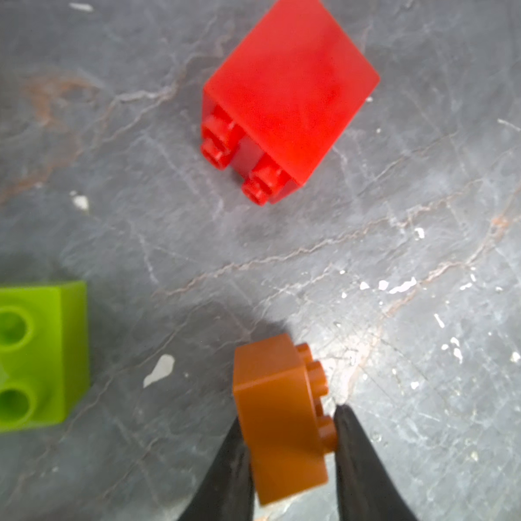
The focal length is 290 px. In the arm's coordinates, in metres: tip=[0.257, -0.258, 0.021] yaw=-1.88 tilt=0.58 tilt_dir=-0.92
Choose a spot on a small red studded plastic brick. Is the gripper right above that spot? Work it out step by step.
Small red studded plastic brick: at (286, 93)
Going straight down, the gripper lands at: (294, 427)
Offset right in the image ~ -0.009 m
Offset up in the image ~ 0.091 m
Image right, in the arm's axes = (cos(yaw), sin(yaw)) = (cos(-1.88), sin(-1.88)) = (-0.304, -0.953)
Image up, in the arm's axes = (-sin(yaw), cos(yaw)) = (0.953, -0.304)
Move = offset right * image right + offset up * image up = -0.009 * (-0.304, -0.953) + 0.091 * (0.953, -0.304) = (0.089, -0.019) m
Target = tip + move = (0.257, -0.258) + (0.089, -0.019) = (0.346, -0.277) m
Length of the move = sqrt(0.089**2 + (-0.019)**2) = 0.091 m
Lined up (within 0.02 m)? 0.091 >= 0.02, so no
